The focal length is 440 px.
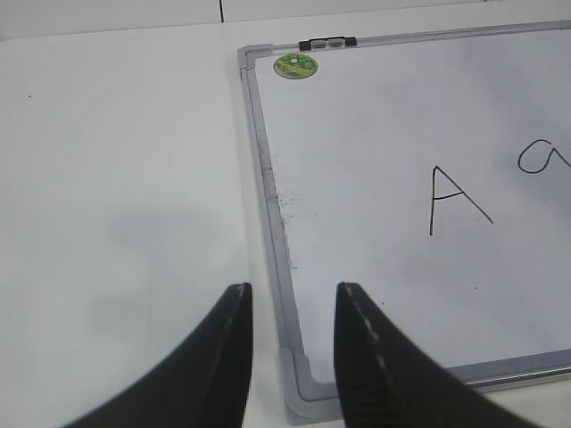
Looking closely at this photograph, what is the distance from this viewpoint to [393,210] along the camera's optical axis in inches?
15.66

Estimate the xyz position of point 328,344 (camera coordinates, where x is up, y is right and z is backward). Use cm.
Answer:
(-10.6, 3.1, -32.0)

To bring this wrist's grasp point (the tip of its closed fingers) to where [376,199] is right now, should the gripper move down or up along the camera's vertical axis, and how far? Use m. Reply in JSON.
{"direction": "up", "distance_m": 0.032}

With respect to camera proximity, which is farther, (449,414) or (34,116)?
(34,116)

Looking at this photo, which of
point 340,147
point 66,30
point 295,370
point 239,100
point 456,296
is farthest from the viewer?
point 66,30

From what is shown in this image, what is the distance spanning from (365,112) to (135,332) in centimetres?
32.0

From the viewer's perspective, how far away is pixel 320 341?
32.2cm

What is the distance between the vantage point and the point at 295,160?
0.44 metres

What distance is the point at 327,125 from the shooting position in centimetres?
47.4

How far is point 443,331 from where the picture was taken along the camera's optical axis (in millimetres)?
325

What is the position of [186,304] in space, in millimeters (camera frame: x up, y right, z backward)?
(-82, -77, -344)

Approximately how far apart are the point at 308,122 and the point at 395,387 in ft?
1.38

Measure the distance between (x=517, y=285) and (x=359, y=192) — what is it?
0.492 feet

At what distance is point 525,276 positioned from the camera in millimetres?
353

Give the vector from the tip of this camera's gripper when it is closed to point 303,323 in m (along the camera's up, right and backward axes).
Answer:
(-0.061, 0.011, -0.210)

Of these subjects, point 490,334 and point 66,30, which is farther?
point 66,30

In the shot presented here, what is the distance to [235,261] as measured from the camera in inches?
14.47

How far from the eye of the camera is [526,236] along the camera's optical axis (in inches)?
14.89

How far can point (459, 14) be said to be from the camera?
0.62 metres

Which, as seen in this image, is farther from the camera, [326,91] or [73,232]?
[326,91]

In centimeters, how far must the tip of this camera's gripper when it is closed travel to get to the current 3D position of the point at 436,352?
23.5

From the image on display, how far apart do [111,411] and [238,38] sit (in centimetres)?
58.0

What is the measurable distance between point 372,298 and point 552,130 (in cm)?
28.5

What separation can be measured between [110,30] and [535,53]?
557mm

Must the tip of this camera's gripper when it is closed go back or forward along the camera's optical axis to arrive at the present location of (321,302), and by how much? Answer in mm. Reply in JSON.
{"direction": "forward", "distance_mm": 221}

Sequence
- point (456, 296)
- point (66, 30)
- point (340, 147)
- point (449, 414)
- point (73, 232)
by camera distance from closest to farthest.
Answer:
point (449, 414)
point (456, 296)
point (73, 232)
point (340, 147)
point (66, 30)

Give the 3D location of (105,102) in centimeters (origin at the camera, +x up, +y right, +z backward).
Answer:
(11.1, -20.6, -50.5)
